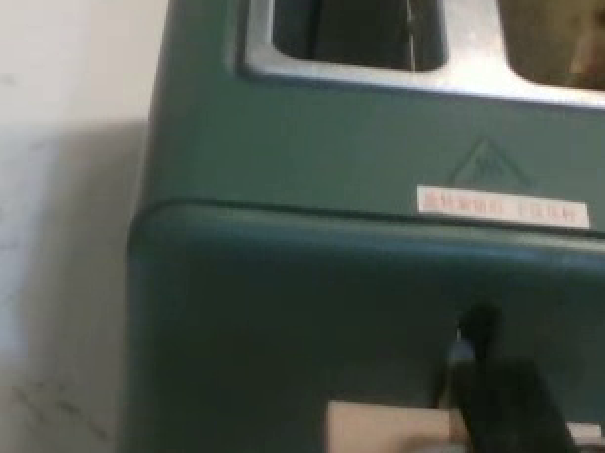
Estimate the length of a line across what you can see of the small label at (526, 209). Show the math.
Physical size ≈ 2.9 cm
Edge pixels: (418, 199), (588, 216)
Size in pixels = sqrt((588 - 418)^2 + (216 - 199)^2) = 171 px
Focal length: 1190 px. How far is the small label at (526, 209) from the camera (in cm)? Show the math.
Distance from the camera = focal length * physical size / size in pixels = 1190 * 2.9 / 171 = 20.2 cm
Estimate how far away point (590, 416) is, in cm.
22.4
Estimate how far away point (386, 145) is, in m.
0.213
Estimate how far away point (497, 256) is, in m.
0.199
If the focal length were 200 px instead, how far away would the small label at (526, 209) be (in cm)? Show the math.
Distance from the camera = focal length * physical size / size in pixels = 200 * 2.9 / 171 = 3.4 cm
